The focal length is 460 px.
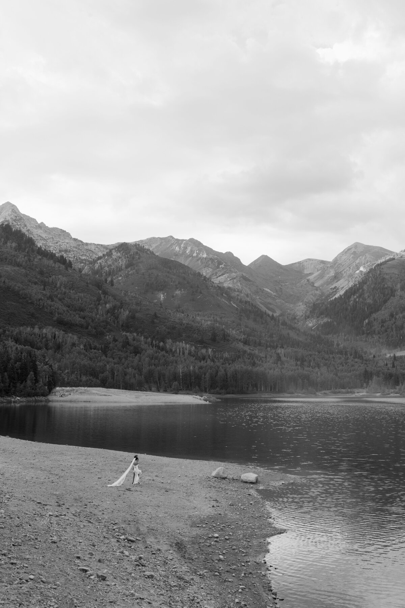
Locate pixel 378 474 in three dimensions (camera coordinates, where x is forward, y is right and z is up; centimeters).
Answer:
(4747, 1811, -1752)

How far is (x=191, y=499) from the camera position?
115ft

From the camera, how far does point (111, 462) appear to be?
46.8m

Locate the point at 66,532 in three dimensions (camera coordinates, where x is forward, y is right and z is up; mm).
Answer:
(22016, -6469, -10888)

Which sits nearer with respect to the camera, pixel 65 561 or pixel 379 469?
pixel 65 561

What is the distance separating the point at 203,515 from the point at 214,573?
10205 mm

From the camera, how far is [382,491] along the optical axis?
39.7 meters

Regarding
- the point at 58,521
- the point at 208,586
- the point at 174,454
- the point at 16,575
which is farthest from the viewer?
the point at 174,454

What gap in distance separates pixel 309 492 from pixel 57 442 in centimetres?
4124

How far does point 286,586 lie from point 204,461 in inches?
1343

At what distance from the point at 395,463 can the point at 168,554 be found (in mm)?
40439

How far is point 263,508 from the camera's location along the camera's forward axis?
34.2 meters

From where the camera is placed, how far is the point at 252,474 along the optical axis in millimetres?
43719

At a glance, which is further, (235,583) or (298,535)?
(298,535)

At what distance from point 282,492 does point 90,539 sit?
72.4ft

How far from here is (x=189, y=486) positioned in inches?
1533

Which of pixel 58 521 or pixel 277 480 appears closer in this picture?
pixel 58 521

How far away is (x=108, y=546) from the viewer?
2178 centimetres

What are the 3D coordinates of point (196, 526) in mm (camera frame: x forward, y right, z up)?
(28750, -388, -13820)

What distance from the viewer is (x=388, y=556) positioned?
2481 centimetres

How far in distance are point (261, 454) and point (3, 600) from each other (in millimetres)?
52135

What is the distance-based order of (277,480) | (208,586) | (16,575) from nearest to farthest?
1. (16,575)
2. (208,586)
3. (277,480)

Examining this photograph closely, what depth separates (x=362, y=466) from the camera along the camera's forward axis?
172 ft
